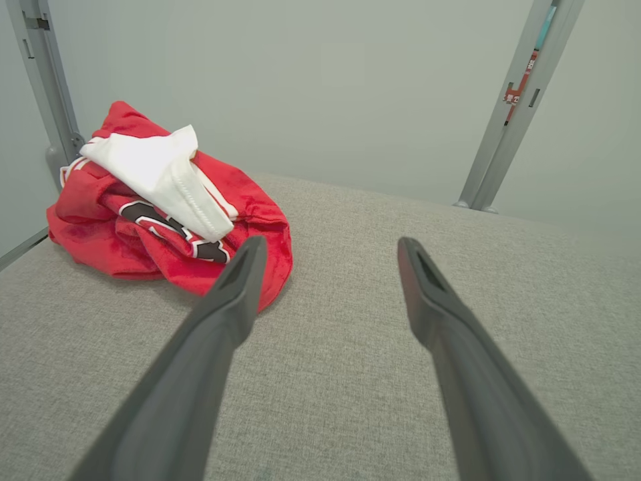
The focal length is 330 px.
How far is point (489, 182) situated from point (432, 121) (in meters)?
0.192

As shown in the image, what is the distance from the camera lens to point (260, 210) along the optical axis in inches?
10.68

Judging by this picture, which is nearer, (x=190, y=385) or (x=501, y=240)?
(x=190, y=385)

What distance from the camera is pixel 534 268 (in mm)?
337

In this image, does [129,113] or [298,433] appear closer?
[298,433]

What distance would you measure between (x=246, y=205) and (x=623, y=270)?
1.382 ft

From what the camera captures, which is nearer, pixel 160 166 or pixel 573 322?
pixel 160 166

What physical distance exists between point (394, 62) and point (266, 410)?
2.049 ft

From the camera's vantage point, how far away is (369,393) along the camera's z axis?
0.697 feet

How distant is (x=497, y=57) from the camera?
22.66 inches

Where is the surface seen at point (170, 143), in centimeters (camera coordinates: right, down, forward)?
(-12.3, -7.9, 26.5)

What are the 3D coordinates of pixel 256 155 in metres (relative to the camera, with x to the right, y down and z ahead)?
(-0.149, -0.199, 0.758)

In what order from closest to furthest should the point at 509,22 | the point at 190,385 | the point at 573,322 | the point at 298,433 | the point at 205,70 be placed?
the point at 190,385
the point at 298,433
the point at 573,322
the point at 509,22
the point at 205,70

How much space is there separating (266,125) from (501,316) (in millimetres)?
607

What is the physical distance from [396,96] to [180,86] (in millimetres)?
461

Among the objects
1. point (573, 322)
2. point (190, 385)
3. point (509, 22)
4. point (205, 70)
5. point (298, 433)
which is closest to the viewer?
point (190, 385)

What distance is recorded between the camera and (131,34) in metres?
0.645

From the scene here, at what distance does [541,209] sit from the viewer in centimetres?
72.6

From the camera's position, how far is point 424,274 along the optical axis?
0.296 feet

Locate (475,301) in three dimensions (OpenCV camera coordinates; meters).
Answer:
(0.135, 0.053, 0.285)

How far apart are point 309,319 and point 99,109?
807 mm

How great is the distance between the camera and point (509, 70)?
0.584m

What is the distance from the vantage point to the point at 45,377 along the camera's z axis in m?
0.200
